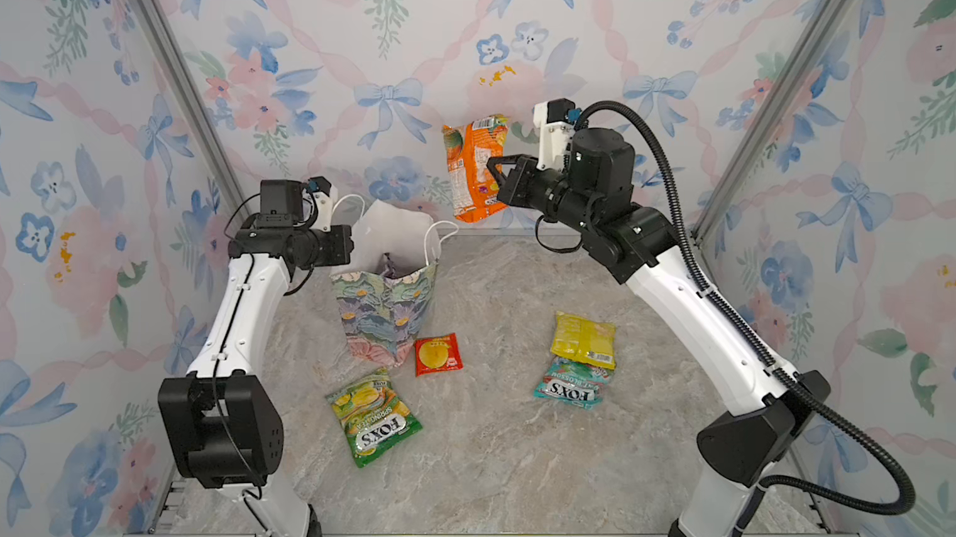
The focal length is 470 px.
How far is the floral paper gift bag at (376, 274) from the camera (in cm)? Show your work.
Edge pixels: (349, 346), (402, 203)
Actual size ≈ 30.6 cm
Size in pixels = √((402 - 349)² + (346 - 203)²) = 153 px
Distance = focal length × actual size / size in pixels = 470 × 30.6 / 153 = 94.0 cm
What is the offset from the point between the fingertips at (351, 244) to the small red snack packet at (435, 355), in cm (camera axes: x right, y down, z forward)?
15.3, 22.5, 11.6
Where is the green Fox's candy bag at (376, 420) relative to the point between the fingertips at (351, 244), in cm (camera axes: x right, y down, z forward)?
4.4, 33.0, 1.0
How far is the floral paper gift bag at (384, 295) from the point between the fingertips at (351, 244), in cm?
12.4
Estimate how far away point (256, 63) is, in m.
0.92
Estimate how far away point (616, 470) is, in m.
0.86
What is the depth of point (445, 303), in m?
1.10
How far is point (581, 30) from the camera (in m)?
0.89
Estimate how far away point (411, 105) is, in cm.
100.2
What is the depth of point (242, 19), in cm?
86.2
